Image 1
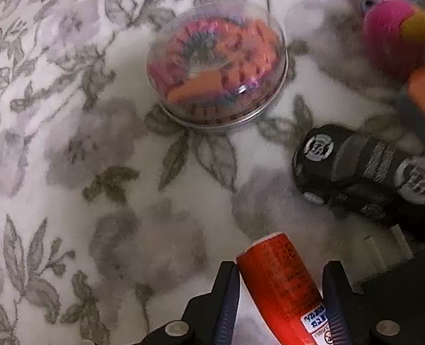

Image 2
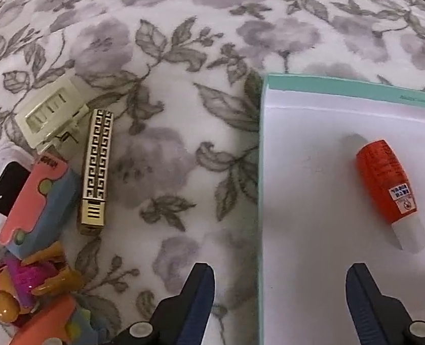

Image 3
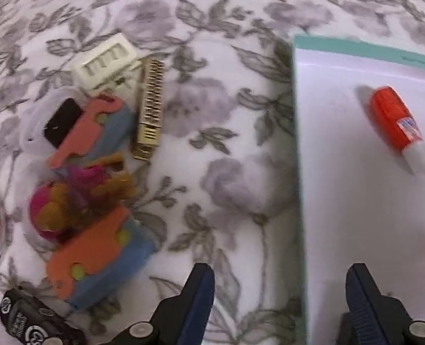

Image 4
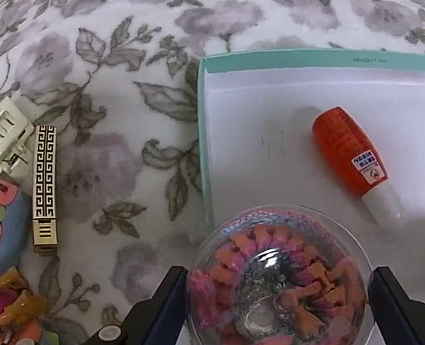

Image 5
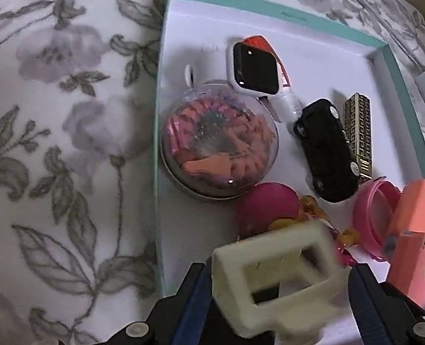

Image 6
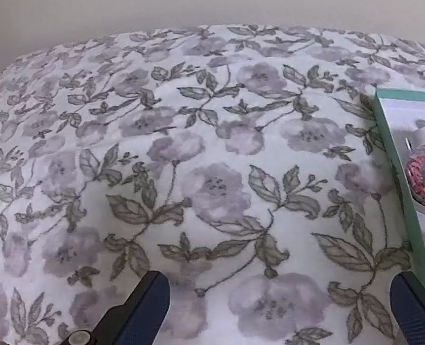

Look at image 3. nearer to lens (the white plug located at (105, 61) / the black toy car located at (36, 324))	the black toy car
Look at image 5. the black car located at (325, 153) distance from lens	20.8 centimetres
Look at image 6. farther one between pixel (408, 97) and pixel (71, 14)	pixel (71, 14)
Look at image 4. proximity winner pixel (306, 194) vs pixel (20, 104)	pixel (306, 194)
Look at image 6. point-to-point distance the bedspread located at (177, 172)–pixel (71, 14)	56.6 centimetres
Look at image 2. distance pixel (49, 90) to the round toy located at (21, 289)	13.8 centimetres
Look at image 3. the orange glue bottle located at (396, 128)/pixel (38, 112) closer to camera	the orange glue bottle located at (396, 128)
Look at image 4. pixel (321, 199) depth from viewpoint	16.8 centimetres
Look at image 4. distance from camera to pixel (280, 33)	22.5 centimetres
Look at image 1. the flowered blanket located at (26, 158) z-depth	19.7 centimetres
